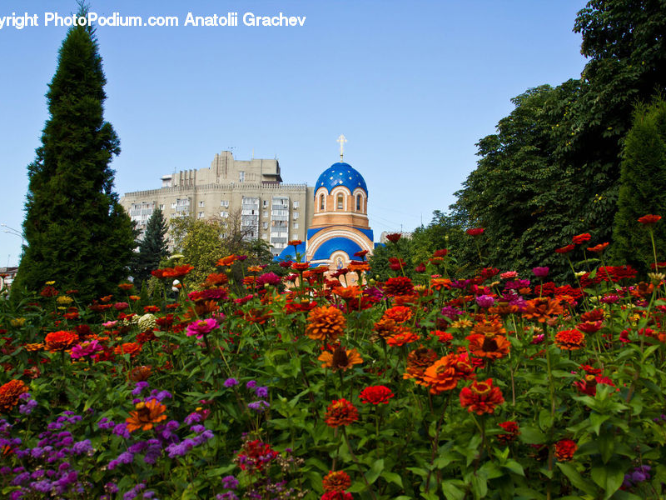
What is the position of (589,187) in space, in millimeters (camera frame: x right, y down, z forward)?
(8018, -1933, 13069)

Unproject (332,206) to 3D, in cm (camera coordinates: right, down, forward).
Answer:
(-2, -381, 3704)

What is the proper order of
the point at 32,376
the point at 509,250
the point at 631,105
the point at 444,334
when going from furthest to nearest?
the point at 509,250
the point at 631,105
the point at 32,376
the point at 444,334

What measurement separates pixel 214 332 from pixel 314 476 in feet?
3.13

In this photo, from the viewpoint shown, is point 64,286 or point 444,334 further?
point 64,286

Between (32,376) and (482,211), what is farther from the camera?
(482,211)

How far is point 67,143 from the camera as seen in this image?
322 inches

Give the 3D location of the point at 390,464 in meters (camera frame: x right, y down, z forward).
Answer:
(0.25, 0.92, 1.82)

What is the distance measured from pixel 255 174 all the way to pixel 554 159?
5910 centimetres

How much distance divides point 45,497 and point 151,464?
53cm

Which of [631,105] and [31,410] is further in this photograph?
[631,105]

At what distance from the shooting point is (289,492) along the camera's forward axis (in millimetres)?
1687

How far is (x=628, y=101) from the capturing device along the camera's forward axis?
38.0ft

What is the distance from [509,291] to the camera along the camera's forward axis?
130 inches

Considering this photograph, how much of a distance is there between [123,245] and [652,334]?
8.19 m

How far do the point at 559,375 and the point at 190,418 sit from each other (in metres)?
1.58

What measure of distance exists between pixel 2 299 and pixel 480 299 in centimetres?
463

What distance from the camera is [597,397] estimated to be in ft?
4.95

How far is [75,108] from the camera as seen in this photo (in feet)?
27.6

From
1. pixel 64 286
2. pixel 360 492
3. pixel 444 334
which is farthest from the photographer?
pixel 64 286

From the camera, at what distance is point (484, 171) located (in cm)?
1853

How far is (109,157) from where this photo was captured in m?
8.58

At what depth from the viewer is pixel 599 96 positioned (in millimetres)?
11637
